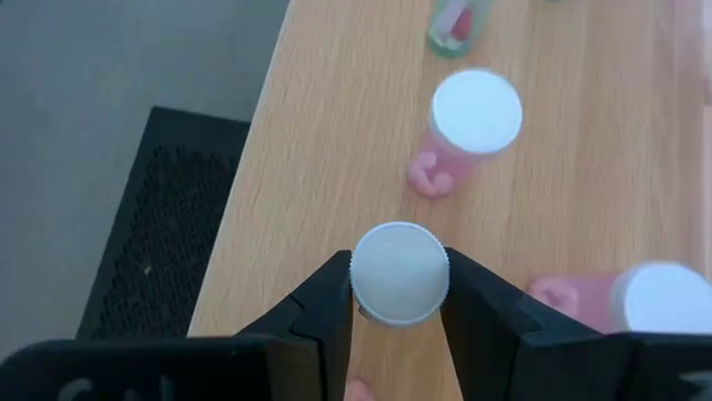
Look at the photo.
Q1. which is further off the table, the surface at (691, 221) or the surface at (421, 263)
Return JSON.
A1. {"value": "surface at (421, 263)"}

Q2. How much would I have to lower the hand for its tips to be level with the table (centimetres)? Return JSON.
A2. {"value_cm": 4.4}

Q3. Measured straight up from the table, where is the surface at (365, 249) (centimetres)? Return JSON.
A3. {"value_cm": 6.3}

